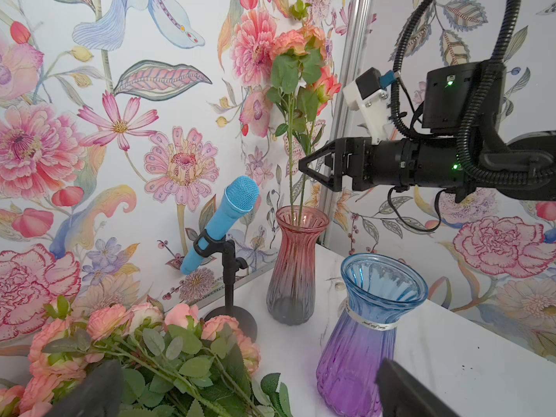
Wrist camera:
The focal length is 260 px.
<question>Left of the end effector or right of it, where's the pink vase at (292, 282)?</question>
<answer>Right</answer>
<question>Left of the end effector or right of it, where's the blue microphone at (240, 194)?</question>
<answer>Left</answer>
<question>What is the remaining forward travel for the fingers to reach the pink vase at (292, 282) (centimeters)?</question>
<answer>34.9 cm</answer>
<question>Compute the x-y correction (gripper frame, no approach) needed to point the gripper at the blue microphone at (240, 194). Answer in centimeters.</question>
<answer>Left by 1.5 cm and down by 4.0 cm</answer>
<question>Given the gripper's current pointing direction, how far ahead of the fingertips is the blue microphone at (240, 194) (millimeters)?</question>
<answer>292 mm</answer>
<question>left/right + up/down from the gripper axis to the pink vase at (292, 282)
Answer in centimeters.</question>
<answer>Right by 8.0 cm and down by 22.9 cm</answer>
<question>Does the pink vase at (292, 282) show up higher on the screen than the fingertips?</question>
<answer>Yes</answer>
